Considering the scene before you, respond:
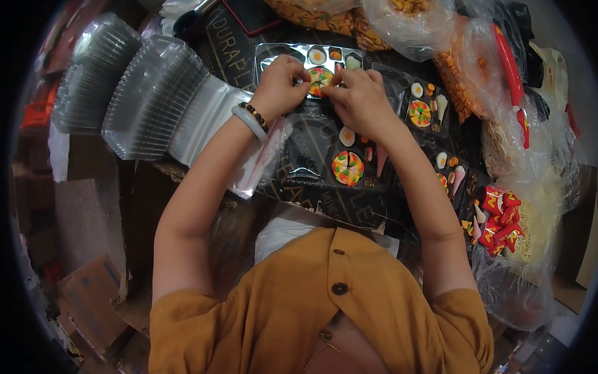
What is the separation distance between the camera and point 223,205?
31.3 cm

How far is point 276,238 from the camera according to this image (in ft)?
1.54

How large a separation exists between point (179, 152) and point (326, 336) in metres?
0.38

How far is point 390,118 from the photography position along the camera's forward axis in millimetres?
246

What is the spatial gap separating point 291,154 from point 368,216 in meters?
0.18

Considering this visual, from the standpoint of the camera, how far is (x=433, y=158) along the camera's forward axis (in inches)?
13.32

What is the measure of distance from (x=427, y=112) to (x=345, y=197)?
24.3 cm

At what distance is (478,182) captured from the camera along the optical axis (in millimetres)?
356

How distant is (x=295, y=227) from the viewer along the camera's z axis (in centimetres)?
45.6

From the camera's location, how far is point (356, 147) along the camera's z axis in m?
0.33

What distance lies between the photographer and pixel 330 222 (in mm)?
434

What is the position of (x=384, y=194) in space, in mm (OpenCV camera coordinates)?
(162, 15, 351)

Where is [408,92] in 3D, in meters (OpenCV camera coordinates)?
(0.220, -0.194, 0.326)

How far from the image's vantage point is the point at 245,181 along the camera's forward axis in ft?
1.10

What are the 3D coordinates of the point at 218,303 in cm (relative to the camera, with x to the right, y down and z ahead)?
(-9.3, 13.0, 18.1)
